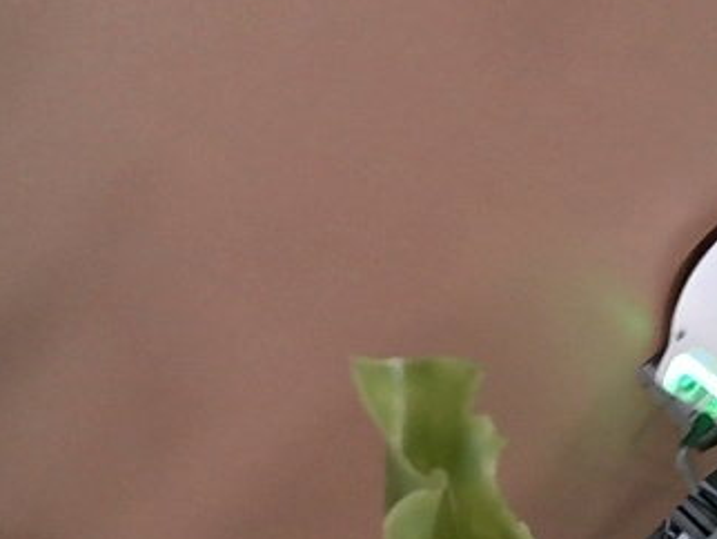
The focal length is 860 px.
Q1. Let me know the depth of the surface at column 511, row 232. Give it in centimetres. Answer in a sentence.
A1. Measured from the camera, the surface at column 511, row 232 is 50.1 centimetres away.

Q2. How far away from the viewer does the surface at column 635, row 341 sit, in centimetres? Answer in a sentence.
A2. The surface at column 635, row 341 lies at roughly 60.0 centimetres from the camera.

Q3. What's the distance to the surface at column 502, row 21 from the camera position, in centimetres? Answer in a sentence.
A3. In camera coordinates, the surface at column 502, row 21 has a depth of 43.7 centimetres.

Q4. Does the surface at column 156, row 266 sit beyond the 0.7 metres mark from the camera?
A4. no

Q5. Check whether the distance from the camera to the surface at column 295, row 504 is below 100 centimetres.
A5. yes

